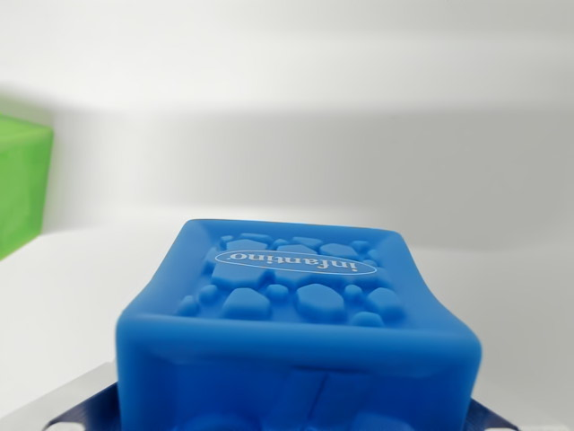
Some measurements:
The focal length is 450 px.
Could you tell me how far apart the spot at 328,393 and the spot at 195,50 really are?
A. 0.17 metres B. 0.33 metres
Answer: A.
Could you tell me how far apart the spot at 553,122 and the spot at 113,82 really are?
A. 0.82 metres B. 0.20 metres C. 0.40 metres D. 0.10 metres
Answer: B.
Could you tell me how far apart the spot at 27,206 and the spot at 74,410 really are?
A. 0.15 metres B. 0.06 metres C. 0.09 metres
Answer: A.
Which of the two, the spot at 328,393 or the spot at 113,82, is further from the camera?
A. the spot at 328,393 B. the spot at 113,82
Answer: B.
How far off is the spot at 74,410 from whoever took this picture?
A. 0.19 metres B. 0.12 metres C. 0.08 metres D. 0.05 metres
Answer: C.
